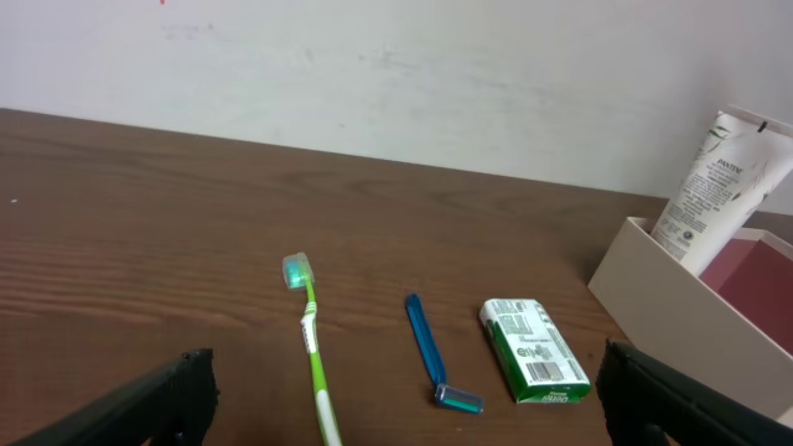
Question: Picture this frame reflected across its vertical center line. On which side of the green packet @ <540, 367>, left or right, does the green toothbrush @ <299, 276> land?
Answer: Right

Question: When the tube @ <741, 165> is pulled away from the green packet @ <540, 367>, which side of the tube @ <741, 165> goes first, left or right?
Answer: Right

Question: I want to add a text label beside the tube @ <741, 165> on its side away from the gripper. Should it go to the left or right of the tube @ <741, 165>?
Answer: Right

Question: If y grows downward from the top of the photo, does the green toothbrush @ <299, 276> have a smaller y than the green packet @ <540, 367>?
Answer: Yes

